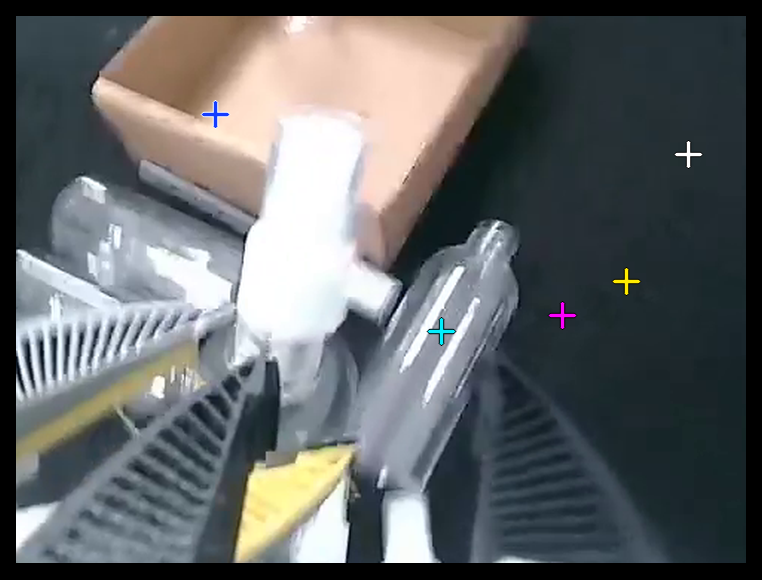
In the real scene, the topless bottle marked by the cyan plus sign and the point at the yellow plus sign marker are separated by 9.0 centimetres, point to point.
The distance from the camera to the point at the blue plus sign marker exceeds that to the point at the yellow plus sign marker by 4.7 centimetres.
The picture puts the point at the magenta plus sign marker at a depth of 28.2 centimetres.
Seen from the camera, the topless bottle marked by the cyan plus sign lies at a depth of 24.5 centimetres.
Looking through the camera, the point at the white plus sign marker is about 30.6 centimetres away.
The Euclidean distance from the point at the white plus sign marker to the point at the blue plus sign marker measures 22.0 centimetres.
